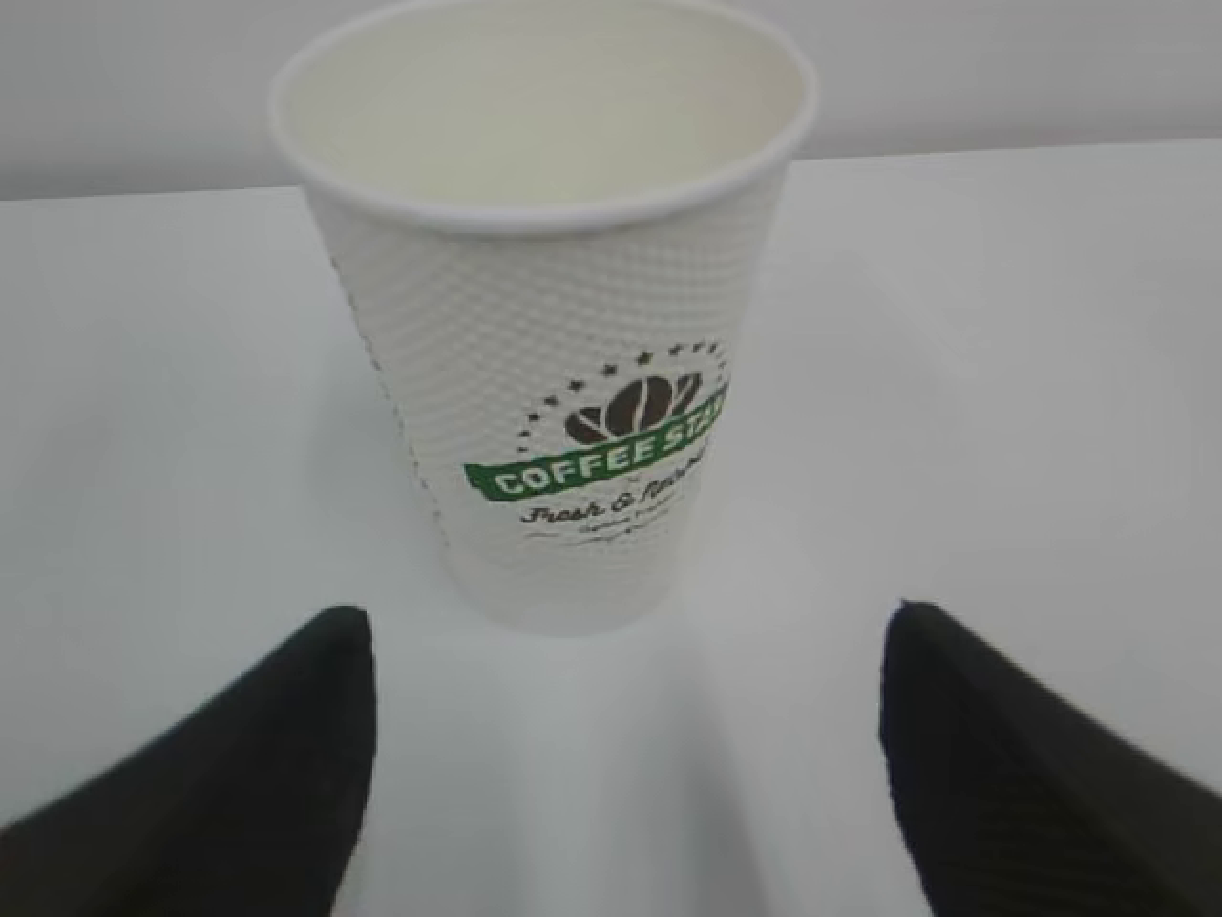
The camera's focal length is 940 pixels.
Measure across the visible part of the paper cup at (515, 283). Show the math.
Actual size: about 7.2 cm
Edges: (318, 223), (732, 351)
Size in pixels = sqrt((732 - 318)^2 + (351 - 223)^2) = 433 px
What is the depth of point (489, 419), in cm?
15.5
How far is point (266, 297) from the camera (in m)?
0.308
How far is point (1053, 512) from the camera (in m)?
0.241
